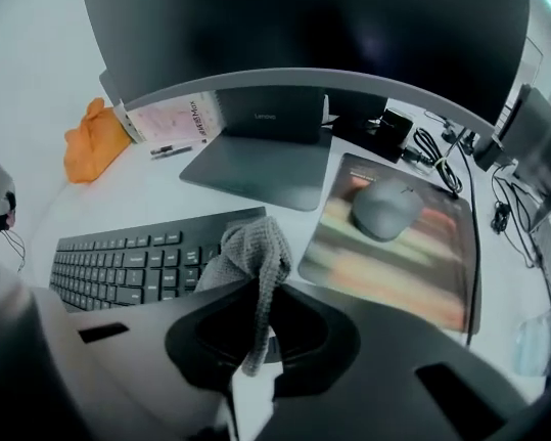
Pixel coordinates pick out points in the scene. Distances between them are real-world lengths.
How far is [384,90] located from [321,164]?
121mm

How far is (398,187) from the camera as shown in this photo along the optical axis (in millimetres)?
146

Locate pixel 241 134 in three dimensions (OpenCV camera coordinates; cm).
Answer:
(-6.1, -15.7, 25.4)

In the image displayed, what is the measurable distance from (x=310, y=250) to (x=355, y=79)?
160 millimetres

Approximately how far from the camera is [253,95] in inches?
7.33

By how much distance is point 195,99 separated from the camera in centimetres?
21.0

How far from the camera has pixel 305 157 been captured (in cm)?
21.4

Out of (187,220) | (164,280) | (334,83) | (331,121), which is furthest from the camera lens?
(331,121)

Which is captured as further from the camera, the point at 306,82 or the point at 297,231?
the point at 297,231

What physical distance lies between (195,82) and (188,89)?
0.055 ft

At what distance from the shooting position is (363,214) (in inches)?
5.61

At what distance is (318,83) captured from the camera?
0.346ft

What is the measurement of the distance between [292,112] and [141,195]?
286 mm

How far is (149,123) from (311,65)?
382 millimetres

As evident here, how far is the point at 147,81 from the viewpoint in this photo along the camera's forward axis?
0.13 m

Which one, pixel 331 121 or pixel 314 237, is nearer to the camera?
pixel 314 237

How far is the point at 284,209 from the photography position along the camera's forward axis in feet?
0.58

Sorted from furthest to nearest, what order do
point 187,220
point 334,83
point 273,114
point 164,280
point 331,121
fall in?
point 331,121 > point 273,114 > point 187,220 > point 164,280 > point 334,83

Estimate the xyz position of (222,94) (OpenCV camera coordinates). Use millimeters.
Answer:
(-83, -199, 192)

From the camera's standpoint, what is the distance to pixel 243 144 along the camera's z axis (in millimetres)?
243

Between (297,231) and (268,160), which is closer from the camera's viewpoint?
(297,231)

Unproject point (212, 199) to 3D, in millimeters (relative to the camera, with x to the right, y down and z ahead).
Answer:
(-85, -28, 196)

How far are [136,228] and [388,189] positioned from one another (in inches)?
11.43
